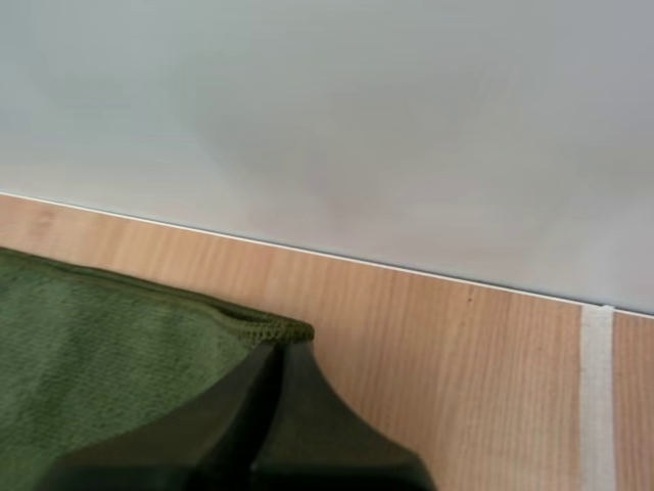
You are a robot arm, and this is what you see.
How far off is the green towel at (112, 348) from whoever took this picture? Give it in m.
The green towel at (112, 348) sits about 0.175 m away.
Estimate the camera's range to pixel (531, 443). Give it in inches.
Approximately 5.8 in.
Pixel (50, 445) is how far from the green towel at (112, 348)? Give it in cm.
Straight line: 4.1 cm.
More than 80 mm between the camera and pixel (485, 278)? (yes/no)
yes
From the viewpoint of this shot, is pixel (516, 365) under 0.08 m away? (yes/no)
no
